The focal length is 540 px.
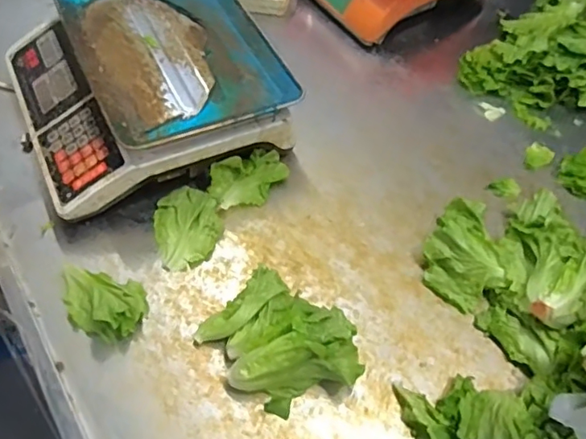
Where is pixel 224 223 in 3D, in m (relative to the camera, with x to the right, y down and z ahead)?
(-0.088, 0.004, 0.671)

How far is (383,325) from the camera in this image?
624mm

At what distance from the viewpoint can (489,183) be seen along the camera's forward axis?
0.75 m

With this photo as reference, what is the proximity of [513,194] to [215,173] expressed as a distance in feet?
1.30

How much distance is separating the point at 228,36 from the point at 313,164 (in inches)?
8.12

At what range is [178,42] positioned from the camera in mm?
709

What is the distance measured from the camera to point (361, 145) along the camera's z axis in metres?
0.78

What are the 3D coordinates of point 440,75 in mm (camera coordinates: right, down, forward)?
(231, -230, 881)

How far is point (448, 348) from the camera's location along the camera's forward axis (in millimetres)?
621

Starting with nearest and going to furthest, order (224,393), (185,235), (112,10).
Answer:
(224,393) → (185,235) → (112,10)

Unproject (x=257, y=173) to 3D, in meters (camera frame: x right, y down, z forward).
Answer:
(-0.049, -0.061, 0.711)

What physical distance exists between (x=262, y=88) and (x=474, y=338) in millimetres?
390

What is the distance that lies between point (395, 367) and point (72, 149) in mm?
456

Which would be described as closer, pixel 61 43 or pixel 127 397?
pixel 127 397

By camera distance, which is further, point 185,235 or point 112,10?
point 112,10

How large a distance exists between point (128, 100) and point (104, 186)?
0.11 metres

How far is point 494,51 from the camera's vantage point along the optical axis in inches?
33.71

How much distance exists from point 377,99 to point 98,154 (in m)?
0.43

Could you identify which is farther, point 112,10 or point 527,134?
point 527,134

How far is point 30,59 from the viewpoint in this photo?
720mm

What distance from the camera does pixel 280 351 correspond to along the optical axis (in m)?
0.53

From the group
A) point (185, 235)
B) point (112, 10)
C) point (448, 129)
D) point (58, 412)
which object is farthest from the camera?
point (448, 129)

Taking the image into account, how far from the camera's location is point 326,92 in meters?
0.82
